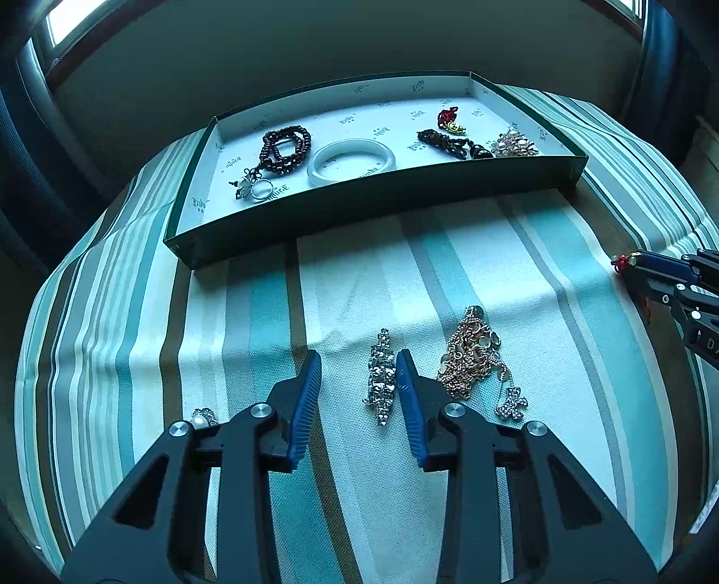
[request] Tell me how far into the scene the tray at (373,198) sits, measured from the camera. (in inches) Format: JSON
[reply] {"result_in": 6.1}
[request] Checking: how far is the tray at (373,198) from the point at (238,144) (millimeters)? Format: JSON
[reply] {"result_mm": 201}
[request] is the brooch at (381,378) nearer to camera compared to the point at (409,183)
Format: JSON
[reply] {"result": true}
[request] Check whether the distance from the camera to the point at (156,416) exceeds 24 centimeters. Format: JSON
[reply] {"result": false}
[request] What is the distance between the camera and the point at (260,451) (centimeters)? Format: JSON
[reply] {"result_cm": 5.9}
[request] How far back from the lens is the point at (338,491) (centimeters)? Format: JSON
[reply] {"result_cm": 9.7}
